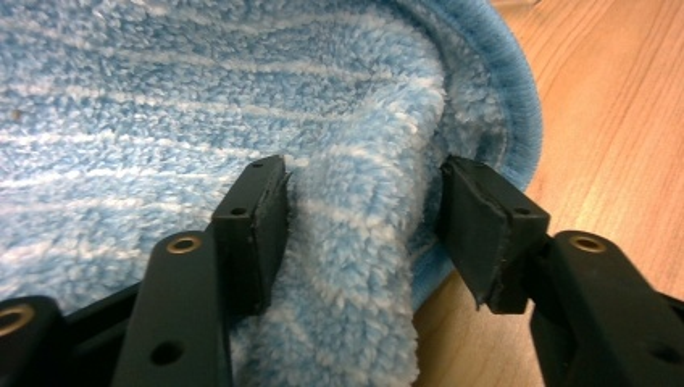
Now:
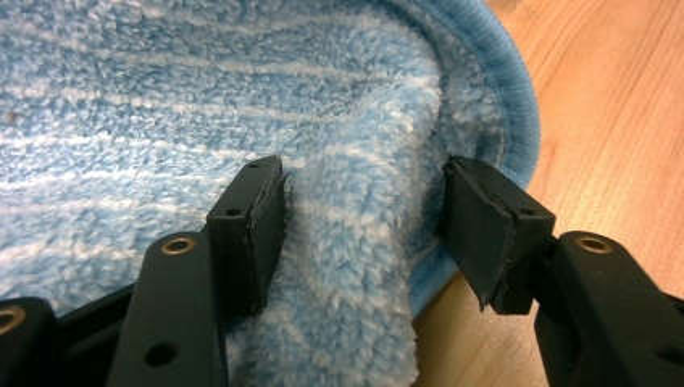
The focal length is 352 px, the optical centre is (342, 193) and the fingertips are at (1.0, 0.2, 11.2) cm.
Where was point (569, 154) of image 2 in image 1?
[573, 157]
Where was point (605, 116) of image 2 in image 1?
[608, 122]
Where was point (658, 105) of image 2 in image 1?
[660, 114]
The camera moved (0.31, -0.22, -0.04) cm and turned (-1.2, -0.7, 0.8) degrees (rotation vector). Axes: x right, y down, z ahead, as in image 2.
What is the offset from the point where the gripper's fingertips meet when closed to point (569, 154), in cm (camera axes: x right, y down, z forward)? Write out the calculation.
In image 1: (573, 157)
Lens distortion: small
Corrected for the turn = (573, 157) rotated by (1.2, 0.7, -0.8) degrees = (579, 146)
Shift in x = 579 - 569 = 10 px
Pixels from centre = 579 - 342 = 237 px
Depth = (focal length * move right - pixels from centre * move ahead) / shift = (352 * 0.31 - 237 * (-0.04)) / 10 = (109.12 - (-9.48)) / 10 = 118.6 / 10 = 11.9 cm
Right of the camera = (x - centre x) * depth / focal length = (569 - 342) * 11.9 / 352 = 7.7 cm
Down from the camera = (y - centre y) * depth / focal length = (154 - 193) * 11.9 / 352 = -1.3 cm
From the fingertips = (right, down, depth) - fingertips = (7.7, -1.3, 11.9) - (1.0, 0.2, 11.2) = (6.7, -1.5, 0.7) cm
If I closed now, would that point be between the fingertips? no
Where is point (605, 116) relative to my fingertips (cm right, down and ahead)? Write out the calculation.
In image 1: (608, 122)
Lens distortion: small
Corrected for the turn = (608, 122) rotated by (1.2, 0.7, -0.8) degrees = (615, 110)
Shift in x = 615 - 605 = 10 px
Pixels from centre = 615 - 342 = 273 px
Depth = (focal length * move right - pixels from centre * move ahead) / shift = (352 * 0.31 - 273 * (-0.04)) / 10 = (109.12 - (-10.92)) / 10 = 120.04 / 10 = 12.0 cm
Right of the camera ~ 9.1 cm
Down from the camera ~ -2.7 cm
From the fingertips = (right, down, depth) - fingertips = (9.1, -2.7, 12.0) - (1.0, 0.2, 11.2) = (8.1, -2.9, 0.8) cm
If I closed now, would that point be between the fingertips? no
